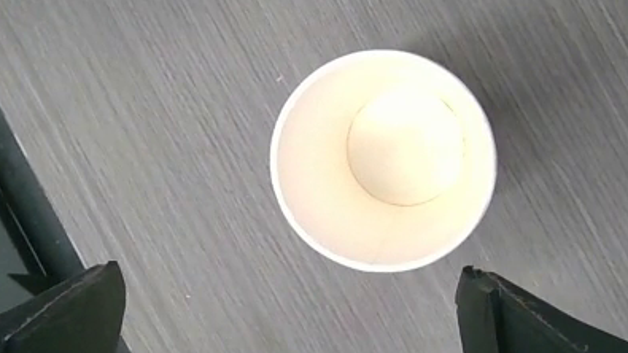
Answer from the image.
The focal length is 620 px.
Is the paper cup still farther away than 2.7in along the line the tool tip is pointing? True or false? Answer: True
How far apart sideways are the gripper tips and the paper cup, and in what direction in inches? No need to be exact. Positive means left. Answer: -2
